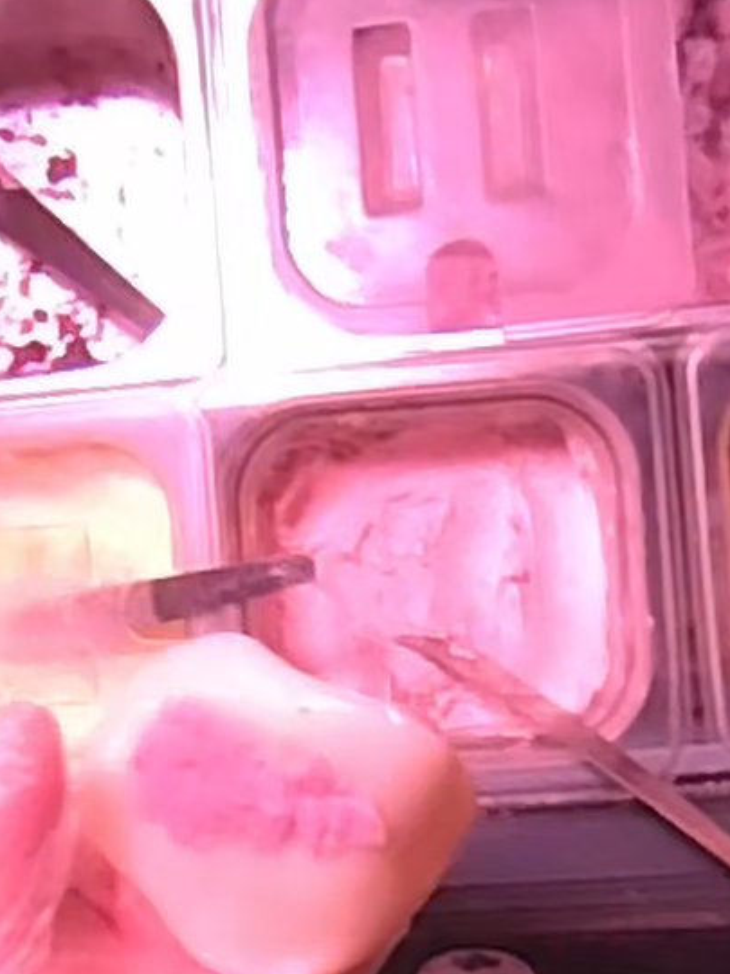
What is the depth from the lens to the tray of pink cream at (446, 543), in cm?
55.0
